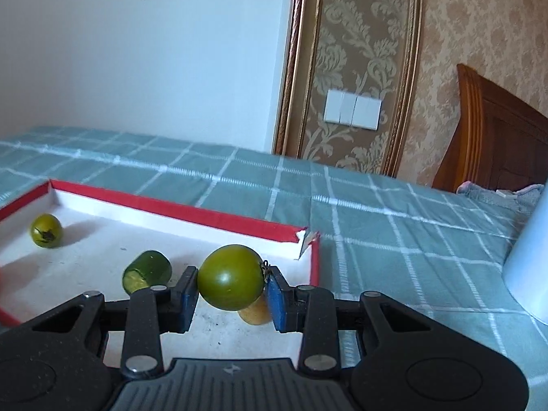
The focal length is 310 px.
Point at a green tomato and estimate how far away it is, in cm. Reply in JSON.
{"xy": [231, 278], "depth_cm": 12.6}
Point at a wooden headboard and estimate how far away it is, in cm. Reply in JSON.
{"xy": [491, 162], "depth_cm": 77.3}
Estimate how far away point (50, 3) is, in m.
0.651
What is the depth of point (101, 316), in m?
0.081
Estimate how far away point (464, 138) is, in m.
0.753
